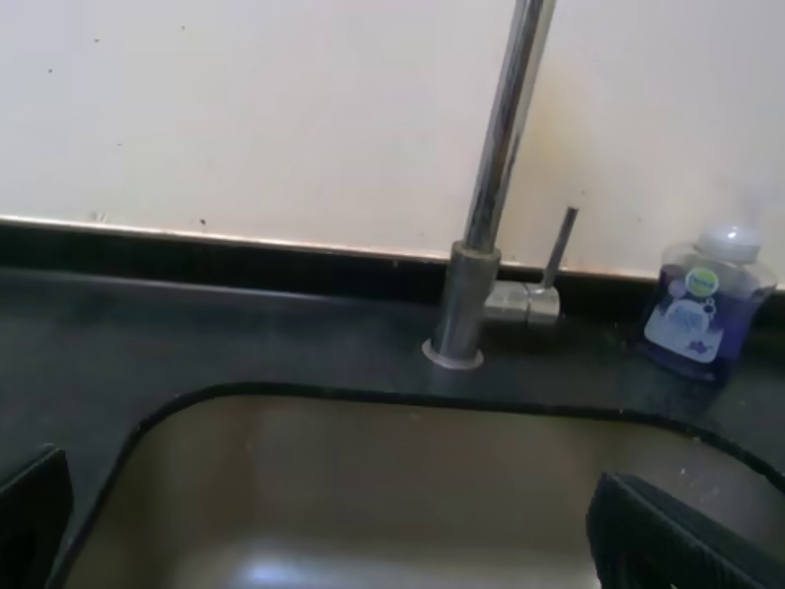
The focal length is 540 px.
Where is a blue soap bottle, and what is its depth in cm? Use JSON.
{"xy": [715, 287], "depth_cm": 42.4}
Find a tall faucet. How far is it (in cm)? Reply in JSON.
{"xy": [479, 296], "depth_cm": 39.9}
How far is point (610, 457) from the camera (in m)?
0.385
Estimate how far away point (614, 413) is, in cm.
39.2
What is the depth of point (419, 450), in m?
0.374
